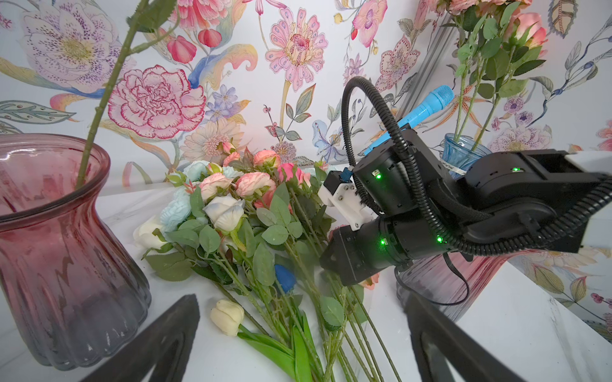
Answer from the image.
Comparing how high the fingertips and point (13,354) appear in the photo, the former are higher.
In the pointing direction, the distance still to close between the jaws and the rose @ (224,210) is 21.8 cm.
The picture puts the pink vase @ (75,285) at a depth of 18.3 cm.
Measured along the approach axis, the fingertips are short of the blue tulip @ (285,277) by 17.5 cm.
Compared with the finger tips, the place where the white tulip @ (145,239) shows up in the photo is higher.
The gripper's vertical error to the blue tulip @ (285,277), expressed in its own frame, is 18.1 cm down.
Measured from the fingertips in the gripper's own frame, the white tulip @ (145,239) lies 23.8 cm left, 12.6 cm down and 19.3 cm forward.
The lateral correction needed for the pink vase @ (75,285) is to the left.
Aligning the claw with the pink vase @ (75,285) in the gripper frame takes 19.5 cm left and 6.6 cm down.
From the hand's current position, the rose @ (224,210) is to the left.
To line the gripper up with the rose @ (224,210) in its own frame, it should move 12.2 cm left and 9.2 cm down.
